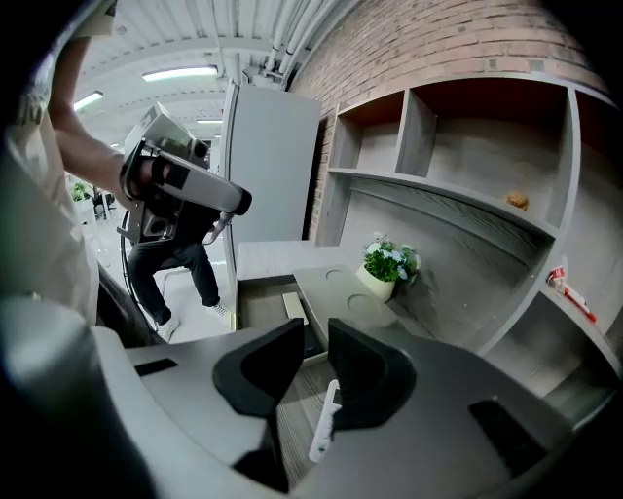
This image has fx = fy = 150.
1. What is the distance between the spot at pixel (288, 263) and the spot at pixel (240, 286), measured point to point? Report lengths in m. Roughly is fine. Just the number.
0.20
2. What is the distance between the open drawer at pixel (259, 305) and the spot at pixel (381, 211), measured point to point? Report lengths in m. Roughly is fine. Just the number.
0.47
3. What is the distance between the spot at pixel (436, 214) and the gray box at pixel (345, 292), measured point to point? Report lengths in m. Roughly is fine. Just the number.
0.30
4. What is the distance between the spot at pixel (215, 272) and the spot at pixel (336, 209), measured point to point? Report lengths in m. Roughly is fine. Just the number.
1.39
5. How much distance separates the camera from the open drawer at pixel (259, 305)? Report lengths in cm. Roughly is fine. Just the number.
33
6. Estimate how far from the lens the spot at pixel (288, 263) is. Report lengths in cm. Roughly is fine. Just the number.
52
